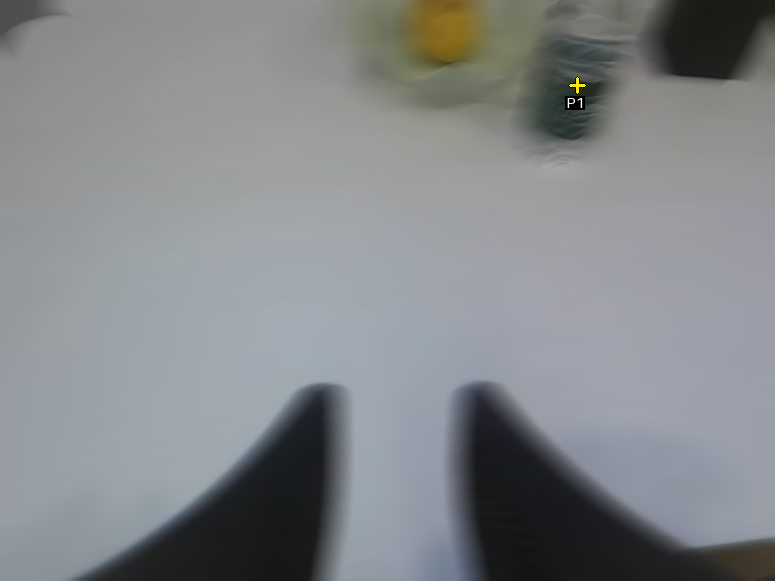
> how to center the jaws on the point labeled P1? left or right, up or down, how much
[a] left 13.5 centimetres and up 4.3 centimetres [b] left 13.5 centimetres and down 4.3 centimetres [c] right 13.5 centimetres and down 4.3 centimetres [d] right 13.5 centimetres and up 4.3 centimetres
d
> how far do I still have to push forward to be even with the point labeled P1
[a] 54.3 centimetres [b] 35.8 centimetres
b
